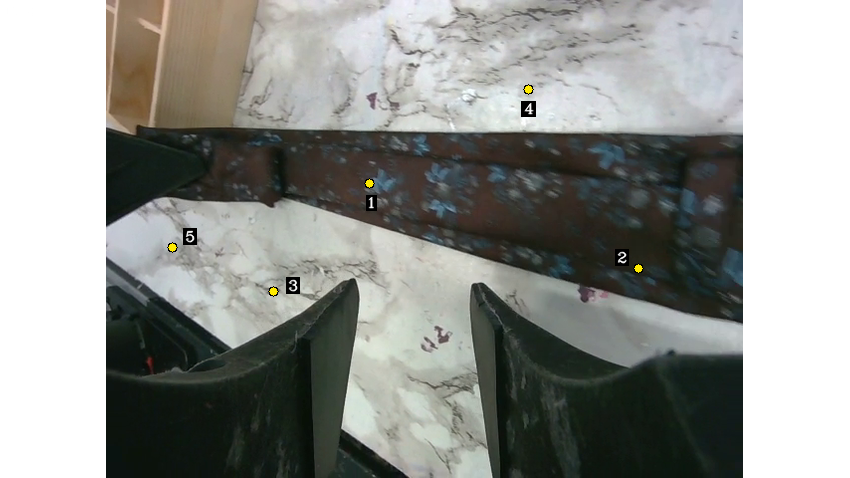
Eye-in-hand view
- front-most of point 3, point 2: point 2
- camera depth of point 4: 17 cm
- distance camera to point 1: 21 cm
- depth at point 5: 37 cm
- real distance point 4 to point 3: 22 cm
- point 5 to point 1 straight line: 27 cm
